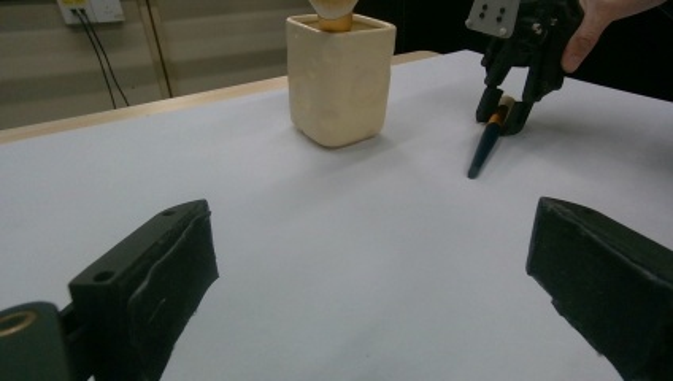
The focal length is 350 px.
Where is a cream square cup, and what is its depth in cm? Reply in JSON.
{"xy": [337, 61], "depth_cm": 28.6}
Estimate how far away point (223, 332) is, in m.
0.180
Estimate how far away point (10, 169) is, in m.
0.295
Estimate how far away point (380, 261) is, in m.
0.225
